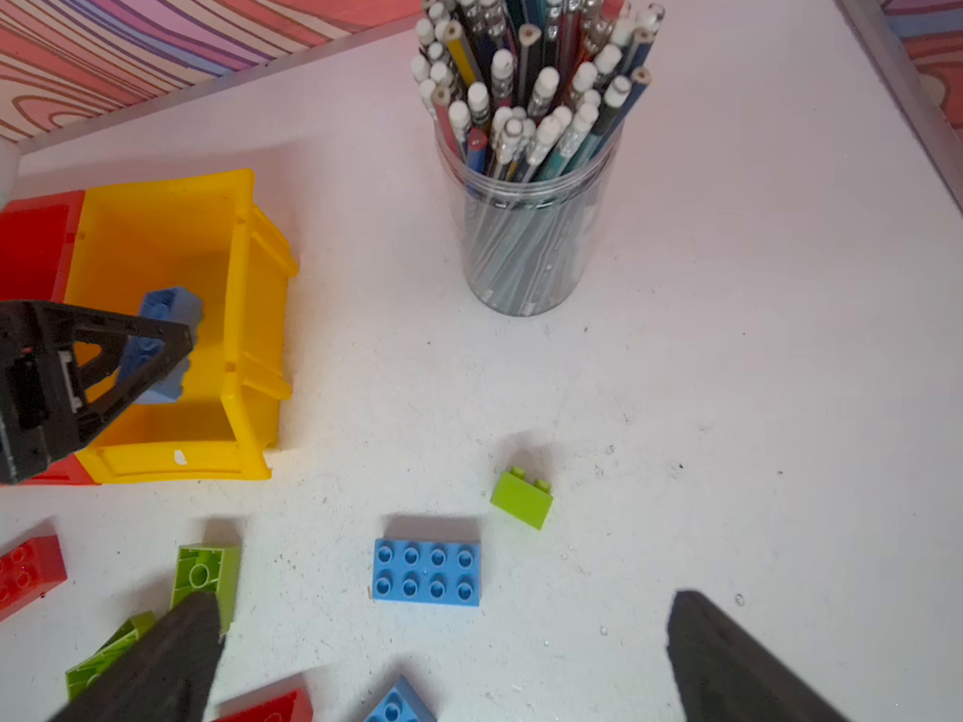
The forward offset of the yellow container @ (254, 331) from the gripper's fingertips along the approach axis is 22.4 cm.
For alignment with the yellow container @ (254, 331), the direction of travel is left.
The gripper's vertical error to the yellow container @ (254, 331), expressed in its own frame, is 4.8 cm down.
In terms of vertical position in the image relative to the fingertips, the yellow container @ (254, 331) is further up.
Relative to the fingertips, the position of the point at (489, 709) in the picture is lower.
